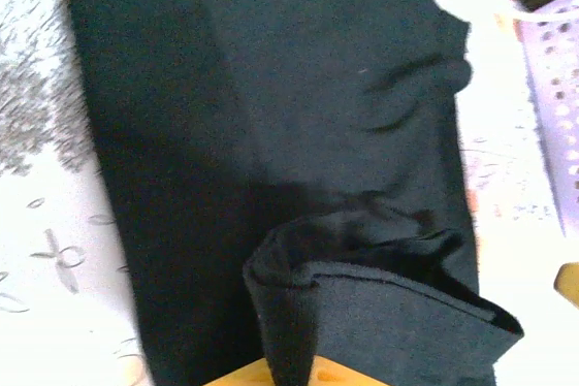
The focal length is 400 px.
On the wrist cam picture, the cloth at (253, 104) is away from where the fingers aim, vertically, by 1.8 in up.
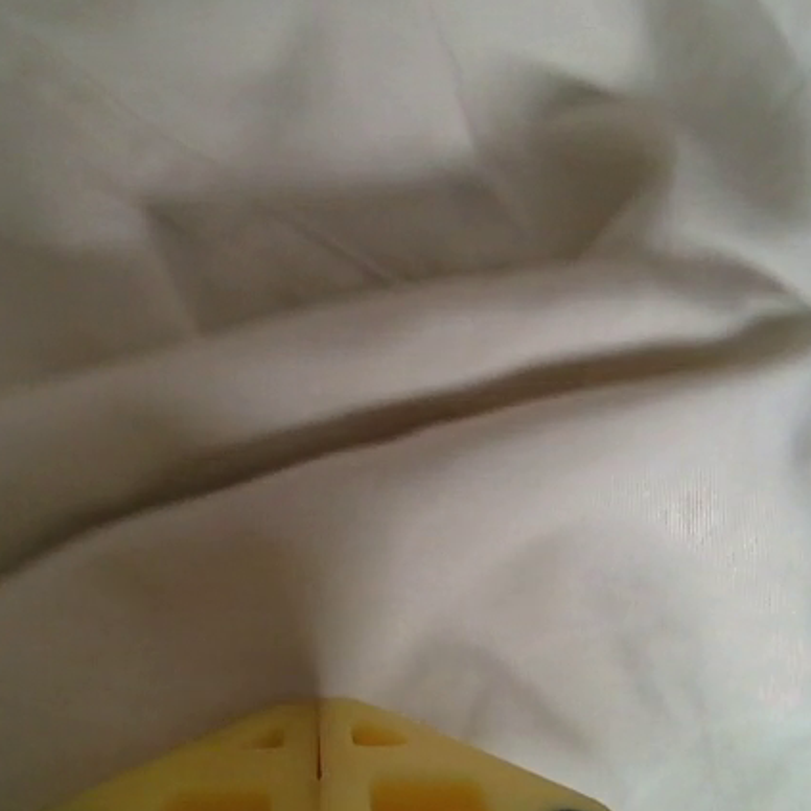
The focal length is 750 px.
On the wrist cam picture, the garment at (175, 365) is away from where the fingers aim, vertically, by 1.7 in up.
